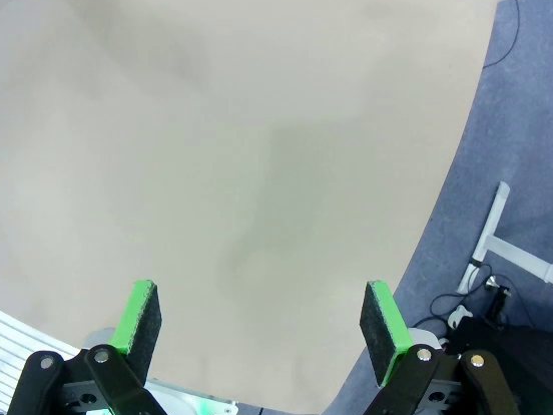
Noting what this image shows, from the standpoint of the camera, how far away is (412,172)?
0.343 metres

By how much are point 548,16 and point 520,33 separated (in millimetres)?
263

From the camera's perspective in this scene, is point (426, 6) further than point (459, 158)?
No

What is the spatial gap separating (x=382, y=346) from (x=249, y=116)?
24.4cm

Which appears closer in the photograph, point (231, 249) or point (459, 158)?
point (231, 249)

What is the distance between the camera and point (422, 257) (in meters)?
1.338

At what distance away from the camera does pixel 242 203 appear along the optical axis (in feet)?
1.075

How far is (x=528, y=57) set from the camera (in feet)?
4.000

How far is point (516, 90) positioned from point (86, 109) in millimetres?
1568

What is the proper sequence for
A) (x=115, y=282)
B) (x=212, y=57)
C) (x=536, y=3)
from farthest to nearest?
(x=536, y=3), (x=115, y=282), (x=212, y=57)

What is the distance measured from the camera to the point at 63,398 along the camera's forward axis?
0.080 metres

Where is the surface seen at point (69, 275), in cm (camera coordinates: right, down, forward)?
(-20.6, 6.8, 31.9)

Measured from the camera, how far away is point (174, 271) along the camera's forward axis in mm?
333

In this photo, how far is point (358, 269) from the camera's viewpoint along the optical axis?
35.7 cm

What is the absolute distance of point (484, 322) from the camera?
128.3cm

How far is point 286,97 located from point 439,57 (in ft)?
0.543

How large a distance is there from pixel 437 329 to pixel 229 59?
4.915 ft

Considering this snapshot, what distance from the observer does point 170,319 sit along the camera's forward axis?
34.3cm

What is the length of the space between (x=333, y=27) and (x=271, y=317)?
0.285 meters

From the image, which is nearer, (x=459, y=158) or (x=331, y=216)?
(x=331, y=216)

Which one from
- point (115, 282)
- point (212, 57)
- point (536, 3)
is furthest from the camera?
point (536, 3)

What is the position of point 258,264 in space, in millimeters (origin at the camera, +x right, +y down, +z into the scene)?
(-16, 54, 342)

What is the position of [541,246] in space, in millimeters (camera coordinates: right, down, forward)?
(1278, 190, 1425)
